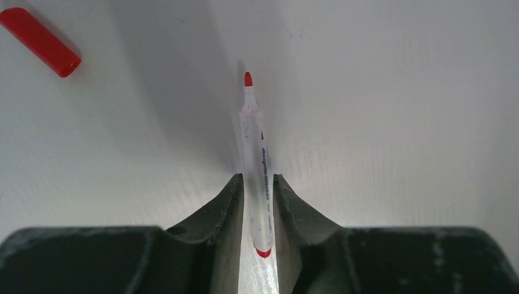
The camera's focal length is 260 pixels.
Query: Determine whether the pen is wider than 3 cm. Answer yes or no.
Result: no
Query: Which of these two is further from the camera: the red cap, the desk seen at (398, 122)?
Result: desk
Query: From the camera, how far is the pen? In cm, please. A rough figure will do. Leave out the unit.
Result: 15
